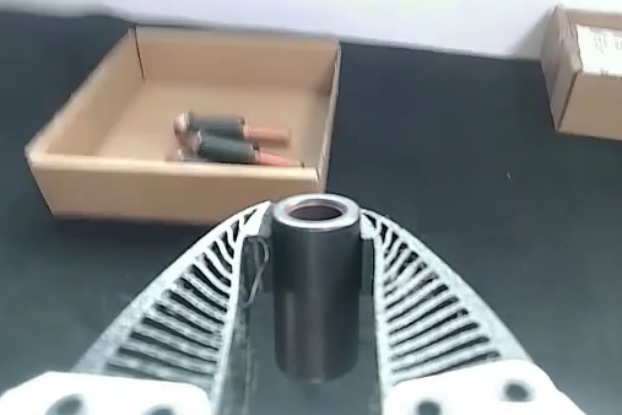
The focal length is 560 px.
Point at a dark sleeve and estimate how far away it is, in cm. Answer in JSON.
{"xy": [315, 285], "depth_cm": 11.9}
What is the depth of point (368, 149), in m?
0.387
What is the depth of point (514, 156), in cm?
37.8
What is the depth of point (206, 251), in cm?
11.0
